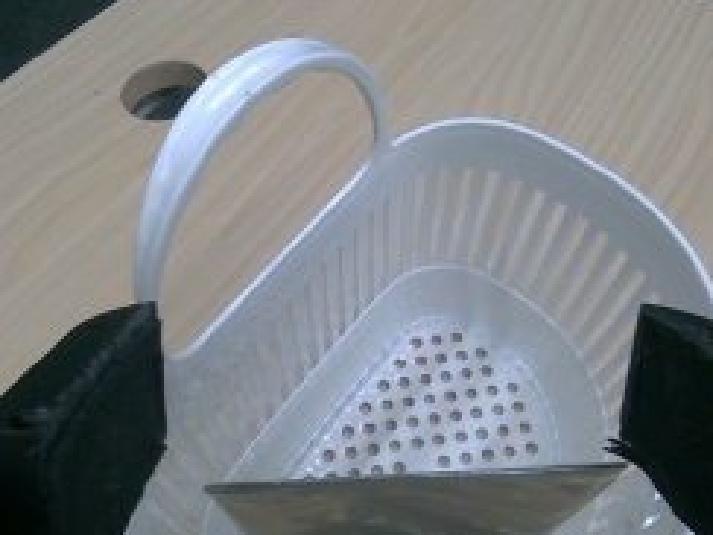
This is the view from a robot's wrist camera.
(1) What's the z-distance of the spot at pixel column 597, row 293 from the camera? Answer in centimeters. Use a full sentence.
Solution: The range from the camera to the spot at pixel column 597, row 293 is 20.7 cm.
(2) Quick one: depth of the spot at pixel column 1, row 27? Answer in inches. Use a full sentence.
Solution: The depth of the spot at pixel column 1, row 27 is 57.3 in.
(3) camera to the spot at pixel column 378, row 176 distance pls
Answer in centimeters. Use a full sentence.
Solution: The estimated depth of the spot at pixel column 378, row 176 from the camera is 18.9 cm.
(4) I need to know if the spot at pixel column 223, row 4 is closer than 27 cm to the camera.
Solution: no
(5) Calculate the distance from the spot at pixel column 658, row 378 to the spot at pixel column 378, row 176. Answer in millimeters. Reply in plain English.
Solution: Straight-line distance, the spot at pixel column 658, row 378 to the spot at pixel column 378, row 176: 113 mm.
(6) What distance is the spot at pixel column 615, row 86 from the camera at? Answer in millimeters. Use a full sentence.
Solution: The spot at pixel column 615, row 86 sits 359 mm from the camera.
